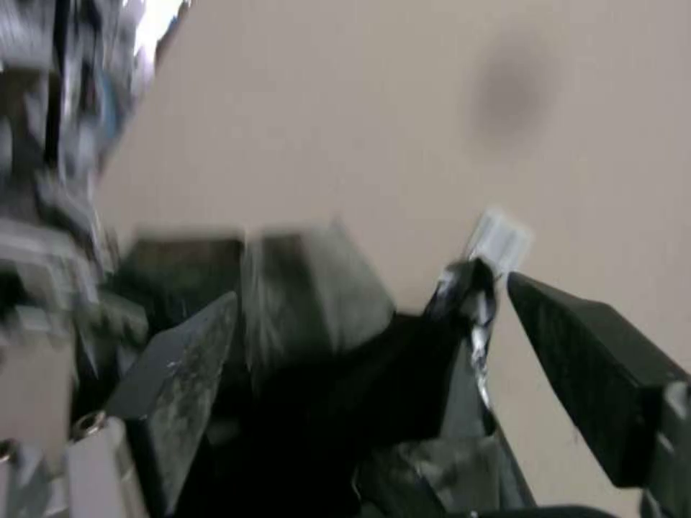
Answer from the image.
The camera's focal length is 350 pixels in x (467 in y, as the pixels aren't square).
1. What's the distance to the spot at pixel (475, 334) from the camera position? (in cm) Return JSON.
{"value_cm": 26.9}
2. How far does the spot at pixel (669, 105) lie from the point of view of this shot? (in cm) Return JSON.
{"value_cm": 26.6}
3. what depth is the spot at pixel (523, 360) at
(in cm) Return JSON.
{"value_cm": 27.7}
